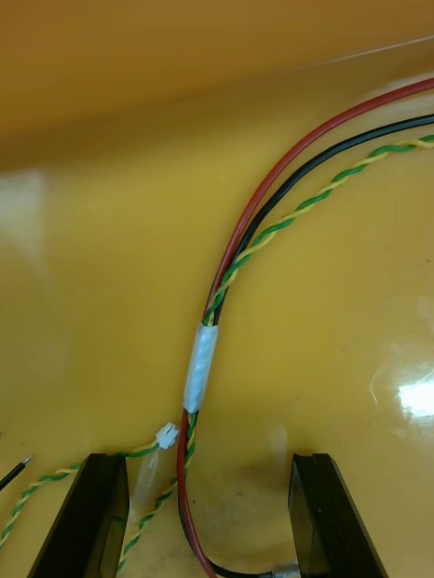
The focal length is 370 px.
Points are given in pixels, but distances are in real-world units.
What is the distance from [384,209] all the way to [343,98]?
0.084 ft

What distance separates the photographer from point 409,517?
11.2 centimetres

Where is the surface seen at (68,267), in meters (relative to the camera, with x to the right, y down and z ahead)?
(-0.035, -0.005, 0.085)

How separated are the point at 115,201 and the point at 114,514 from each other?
0.241ft

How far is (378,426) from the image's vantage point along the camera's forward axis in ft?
0.332

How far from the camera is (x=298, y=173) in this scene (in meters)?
0.080

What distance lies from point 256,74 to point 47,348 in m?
0.079

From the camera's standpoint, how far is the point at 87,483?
0.087 metres

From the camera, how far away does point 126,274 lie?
86mm

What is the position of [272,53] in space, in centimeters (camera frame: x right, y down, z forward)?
(1.1, -4.5, 7.0)

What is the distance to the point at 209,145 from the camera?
0.078 meters

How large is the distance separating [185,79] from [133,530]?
0.397 feet

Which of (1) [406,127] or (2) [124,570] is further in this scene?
(2) [124,570]

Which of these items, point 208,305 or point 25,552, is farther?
point 25,552

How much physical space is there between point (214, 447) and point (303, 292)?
4.9cm

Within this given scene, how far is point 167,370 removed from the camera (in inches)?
3.68

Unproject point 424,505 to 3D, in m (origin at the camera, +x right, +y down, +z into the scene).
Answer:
(0.062, 0.065, 0.110)

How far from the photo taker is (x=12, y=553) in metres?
0.110

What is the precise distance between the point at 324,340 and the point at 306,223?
0.030 meters

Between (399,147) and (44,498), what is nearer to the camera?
(399,147)

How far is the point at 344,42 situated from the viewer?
7.1cm
